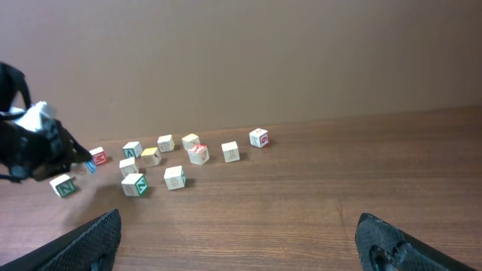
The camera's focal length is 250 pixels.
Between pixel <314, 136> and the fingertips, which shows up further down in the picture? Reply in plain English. In the picture, the fingertips appear further down.
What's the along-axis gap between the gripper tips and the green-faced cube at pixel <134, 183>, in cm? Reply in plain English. Around 27.8 centimetres forward.
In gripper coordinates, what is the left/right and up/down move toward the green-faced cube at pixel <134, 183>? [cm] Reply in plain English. It's 18.4 centimetres left and 18.2 centimetres down.
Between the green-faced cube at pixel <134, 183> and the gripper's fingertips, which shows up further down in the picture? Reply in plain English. In the picture, the gripper's fingertips appear further down.
